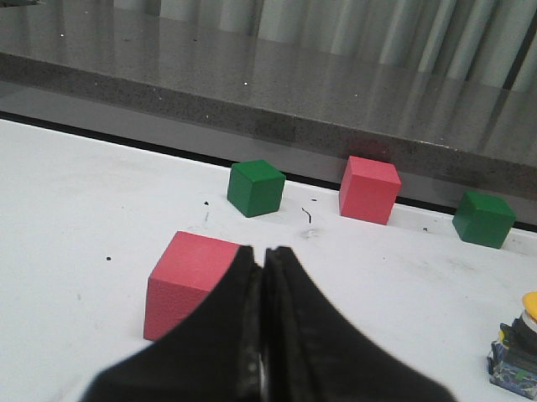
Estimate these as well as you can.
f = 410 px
Question: Would you mind estimating how wide the pink cube at (372, 182) is in meters? Just the number.
Answer: 0.068

Question: Looking at this photo, what's the depth of the pink cube at (372, 182) in meters? Just the number.
Answer: 0.493

